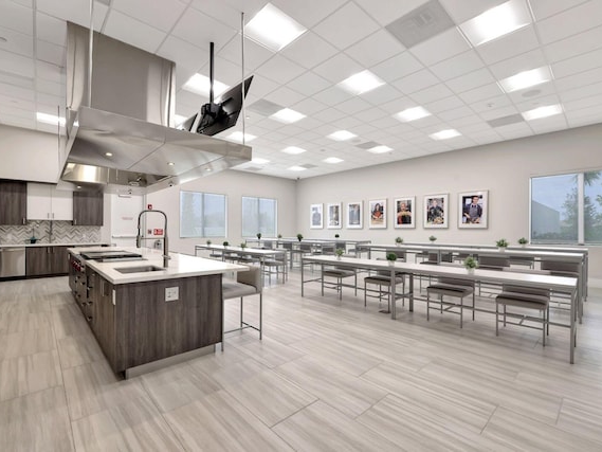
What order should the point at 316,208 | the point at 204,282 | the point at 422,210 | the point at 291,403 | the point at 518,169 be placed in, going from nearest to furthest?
the point at 291,403, the point at 204,282, the point at 518,169, the point at 422,210, the point at 316,208

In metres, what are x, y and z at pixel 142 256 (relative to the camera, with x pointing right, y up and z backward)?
(-2.16, -0.42, -3.88)

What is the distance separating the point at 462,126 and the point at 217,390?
6998mm

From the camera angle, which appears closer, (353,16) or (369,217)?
(353,16)

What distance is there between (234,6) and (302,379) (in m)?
3.60

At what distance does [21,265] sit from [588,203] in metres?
12.7

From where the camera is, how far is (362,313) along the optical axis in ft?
14.1

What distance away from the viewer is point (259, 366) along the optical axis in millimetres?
2613

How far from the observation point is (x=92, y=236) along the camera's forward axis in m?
7.38

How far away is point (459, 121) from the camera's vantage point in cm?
623

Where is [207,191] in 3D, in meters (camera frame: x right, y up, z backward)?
(-3.33, 1.24, -10.25)

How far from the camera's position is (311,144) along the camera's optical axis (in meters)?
7.76

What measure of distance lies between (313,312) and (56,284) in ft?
18.4

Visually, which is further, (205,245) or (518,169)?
(205,245)

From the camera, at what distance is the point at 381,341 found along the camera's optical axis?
10.7 ft

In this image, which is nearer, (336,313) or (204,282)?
(204,282)

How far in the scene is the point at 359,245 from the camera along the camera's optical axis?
8394 mm

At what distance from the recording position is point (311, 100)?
512 cm

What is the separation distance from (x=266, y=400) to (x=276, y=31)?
12.3 ft

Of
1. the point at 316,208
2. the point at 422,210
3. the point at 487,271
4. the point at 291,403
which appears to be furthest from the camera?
the point at 316,208

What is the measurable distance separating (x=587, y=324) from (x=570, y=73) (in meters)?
3.54

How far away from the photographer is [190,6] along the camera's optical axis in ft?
9.51

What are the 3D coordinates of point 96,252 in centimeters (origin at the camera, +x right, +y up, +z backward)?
(-309, -40, -430)
